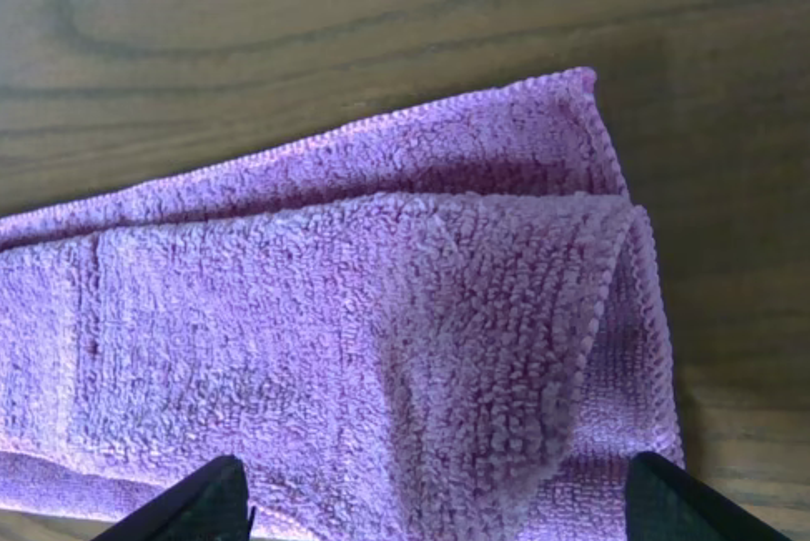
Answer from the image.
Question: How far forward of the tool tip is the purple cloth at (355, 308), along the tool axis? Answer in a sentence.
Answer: The purple cloth is 4.1 cm ahead.

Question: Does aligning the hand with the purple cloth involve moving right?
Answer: no

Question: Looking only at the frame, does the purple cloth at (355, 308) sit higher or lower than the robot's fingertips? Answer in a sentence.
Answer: In the frame, the purple cloth at (355, 308) appears higher than the robot's fingertips.

